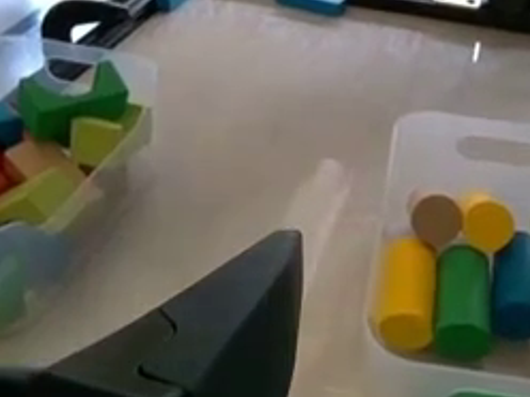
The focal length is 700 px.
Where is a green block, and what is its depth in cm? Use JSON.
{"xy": [50, 107], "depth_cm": 42.4}
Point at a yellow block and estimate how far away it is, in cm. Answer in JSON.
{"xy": [402, 319], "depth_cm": 36.7}
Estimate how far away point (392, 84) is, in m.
0.628
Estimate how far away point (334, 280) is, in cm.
42.8
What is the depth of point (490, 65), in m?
0.669
